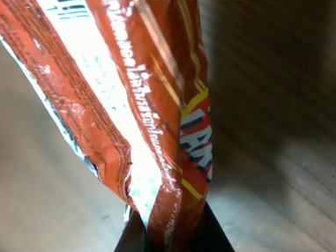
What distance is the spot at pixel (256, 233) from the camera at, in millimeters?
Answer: It's about 113 mm away.
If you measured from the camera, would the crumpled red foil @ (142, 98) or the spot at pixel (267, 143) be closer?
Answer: The crumpled red foil @ (142, 98) is nearer the lens.
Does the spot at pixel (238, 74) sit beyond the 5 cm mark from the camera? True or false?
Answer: true
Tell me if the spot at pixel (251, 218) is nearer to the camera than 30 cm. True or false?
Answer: true
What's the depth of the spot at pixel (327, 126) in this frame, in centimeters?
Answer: 9.0 cm from the camera.
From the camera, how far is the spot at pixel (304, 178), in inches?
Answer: Somewhere near 3.8 in.
